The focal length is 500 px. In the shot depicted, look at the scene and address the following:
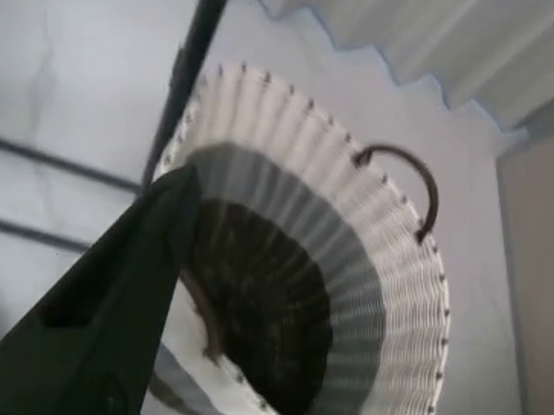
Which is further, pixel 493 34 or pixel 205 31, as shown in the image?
pixel 493 34

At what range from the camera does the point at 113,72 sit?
3.489 ft

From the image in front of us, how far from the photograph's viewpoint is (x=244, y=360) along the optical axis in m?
0.907

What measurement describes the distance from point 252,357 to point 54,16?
793 millimetres

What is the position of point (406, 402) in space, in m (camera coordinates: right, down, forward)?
(0.155, 0.232, 0.578)

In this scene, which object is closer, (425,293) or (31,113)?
(425,293)

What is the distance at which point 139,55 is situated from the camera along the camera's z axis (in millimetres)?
1102

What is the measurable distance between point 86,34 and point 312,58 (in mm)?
532

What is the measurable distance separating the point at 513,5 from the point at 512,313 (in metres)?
0.779

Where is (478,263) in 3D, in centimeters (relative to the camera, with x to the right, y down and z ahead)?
(53.5, 14.9, 125.4)

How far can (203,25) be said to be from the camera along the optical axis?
0.475m

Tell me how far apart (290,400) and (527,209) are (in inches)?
33.77

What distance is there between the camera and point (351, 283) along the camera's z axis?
30.44 inches

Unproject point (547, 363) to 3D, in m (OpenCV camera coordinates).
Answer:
(0.637, 0.372, 1.097)

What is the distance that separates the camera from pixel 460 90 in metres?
1.363

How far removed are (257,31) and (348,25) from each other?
0.787ft

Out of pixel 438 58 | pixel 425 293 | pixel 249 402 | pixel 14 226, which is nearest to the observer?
pixel 249 402

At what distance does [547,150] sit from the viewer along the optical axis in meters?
1.273

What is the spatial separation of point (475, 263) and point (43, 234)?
984 mm

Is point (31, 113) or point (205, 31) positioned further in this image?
point (31, 113)

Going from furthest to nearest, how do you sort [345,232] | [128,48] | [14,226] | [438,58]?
[438,58] > [128,48] > [14,226] > [345,232]

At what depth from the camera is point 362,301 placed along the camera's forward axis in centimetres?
75.1

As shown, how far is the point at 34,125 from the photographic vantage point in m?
0.959
